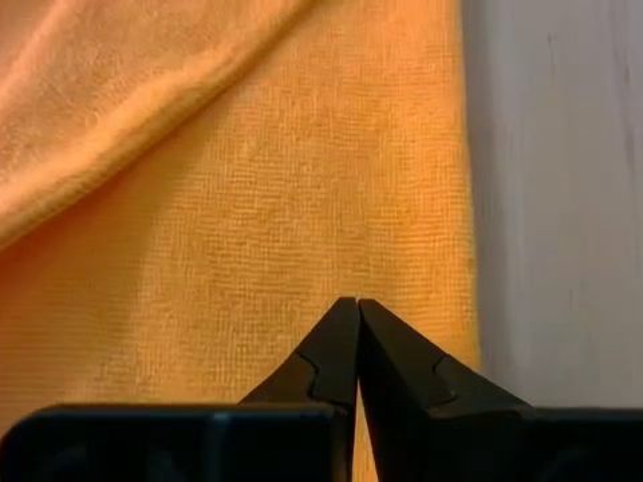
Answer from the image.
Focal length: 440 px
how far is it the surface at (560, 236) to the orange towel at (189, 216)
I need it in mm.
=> 123 millimeters
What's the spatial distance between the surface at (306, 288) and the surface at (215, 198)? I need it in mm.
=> 37 millimeters
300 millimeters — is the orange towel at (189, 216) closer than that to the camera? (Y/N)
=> Y
